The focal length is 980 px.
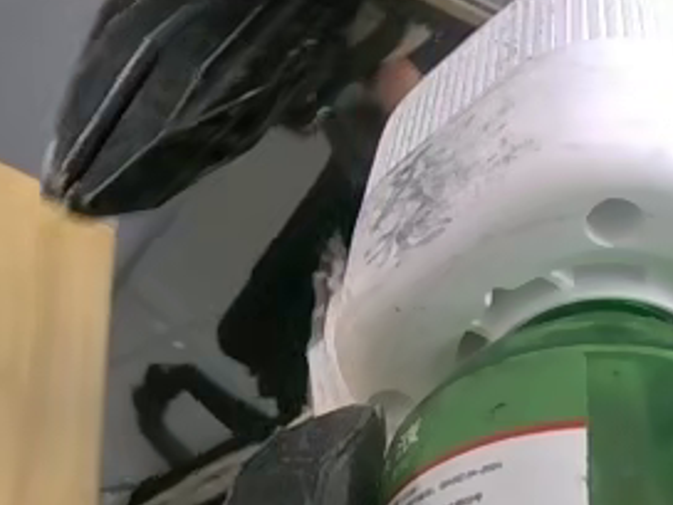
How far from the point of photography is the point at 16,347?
46.5 cm

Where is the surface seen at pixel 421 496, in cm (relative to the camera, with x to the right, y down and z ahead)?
(0.7, 1.9, 7.7)

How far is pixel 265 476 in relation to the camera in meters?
0.08

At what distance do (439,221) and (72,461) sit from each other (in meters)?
0.36

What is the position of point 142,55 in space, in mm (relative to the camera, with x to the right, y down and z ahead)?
(-32, -33, 181)

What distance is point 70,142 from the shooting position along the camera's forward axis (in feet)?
0.56

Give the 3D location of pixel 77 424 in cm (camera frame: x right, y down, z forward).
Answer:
(-11.1, 7.6, 44.8)

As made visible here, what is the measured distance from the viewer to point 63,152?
170mm

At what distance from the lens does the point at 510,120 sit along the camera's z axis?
0.312ft

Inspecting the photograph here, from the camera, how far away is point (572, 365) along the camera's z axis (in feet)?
0.26

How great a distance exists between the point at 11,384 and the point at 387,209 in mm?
375

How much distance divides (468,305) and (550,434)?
0.082ft

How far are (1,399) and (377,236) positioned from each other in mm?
365

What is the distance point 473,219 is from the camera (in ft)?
0.31

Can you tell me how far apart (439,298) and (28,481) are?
0.34 m

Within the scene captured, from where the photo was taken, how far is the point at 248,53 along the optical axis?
0.19 m

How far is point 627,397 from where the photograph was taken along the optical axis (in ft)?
0.24
